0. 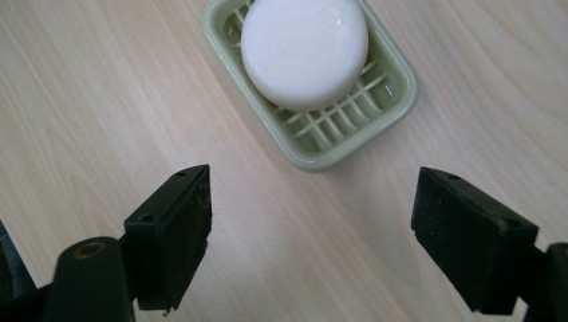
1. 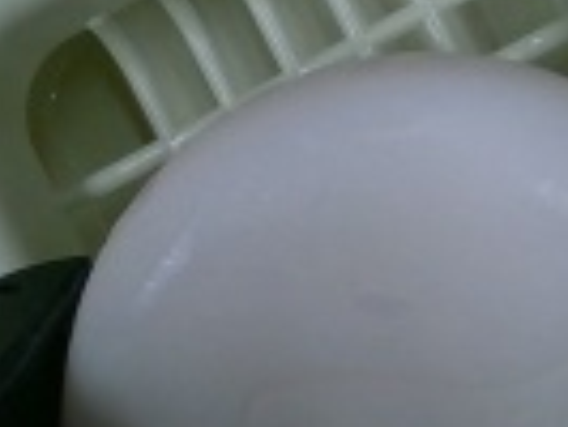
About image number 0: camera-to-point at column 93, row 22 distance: 21cm.
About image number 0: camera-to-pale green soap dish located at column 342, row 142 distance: 16cm.
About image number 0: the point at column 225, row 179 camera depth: 20cm.
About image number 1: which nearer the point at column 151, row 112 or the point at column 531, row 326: The point at column 531, row 326.
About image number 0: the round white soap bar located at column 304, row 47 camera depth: 14cm.
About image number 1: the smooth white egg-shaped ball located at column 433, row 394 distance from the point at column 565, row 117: 2cm.
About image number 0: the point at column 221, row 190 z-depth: 20cm.
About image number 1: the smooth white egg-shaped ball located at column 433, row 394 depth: 7cm.
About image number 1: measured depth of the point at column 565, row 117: 7cm.
